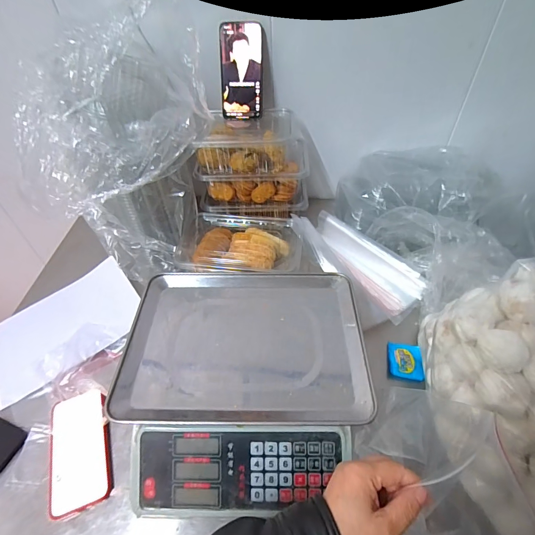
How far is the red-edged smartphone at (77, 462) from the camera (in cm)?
49.1
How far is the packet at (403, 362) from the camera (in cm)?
58.4
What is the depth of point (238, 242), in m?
0.66
